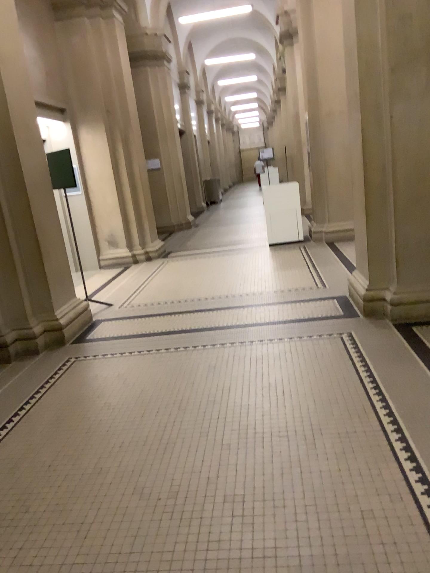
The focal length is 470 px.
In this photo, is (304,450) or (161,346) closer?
(304,450)

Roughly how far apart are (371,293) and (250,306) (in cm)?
117

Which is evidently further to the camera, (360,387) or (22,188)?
(22,188)

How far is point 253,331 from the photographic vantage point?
4.07 meters

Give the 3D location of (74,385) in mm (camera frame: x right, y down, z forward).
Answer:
(-1053, 743, 3508)

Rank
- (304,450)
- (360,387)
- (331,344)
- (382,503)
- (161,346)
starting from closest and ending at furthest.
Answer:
(382,503) < (304,450) < (360,387) < (331,344) < (161,346)

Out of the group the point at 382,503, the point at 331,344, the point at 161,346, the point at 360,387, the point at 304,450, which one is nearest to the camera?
the point at 382,503

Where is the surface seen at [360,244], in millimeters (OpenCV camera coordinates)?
(1312, -370, 4289)

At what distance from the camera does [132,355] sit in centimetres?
393

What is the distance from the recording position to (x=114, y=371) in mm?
3656

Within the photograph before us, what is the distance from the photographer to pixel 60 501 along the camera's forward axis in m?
2.23

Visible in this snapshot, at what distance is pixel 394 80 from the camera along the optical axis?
360 centimetres

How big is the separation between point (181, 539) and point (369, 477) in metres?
0.86

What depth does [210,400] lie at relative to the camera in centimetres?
300

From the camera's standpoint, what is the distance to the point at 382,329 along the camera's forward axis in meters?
3.79

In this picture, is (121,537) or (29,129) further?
(29,129)

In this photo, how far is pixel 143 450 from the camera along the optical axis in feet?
8.38

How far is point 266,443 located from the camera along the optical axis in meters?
2.47

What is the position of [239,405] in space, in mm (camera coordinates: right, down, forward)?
(146, 737, 2895)

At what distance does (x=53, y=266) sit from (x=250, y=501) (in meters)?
3.28

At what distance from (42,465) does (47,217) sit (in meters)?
2.65

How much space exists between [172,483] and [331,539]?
2.58 ft

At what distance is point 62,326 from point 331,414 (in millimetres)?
2798
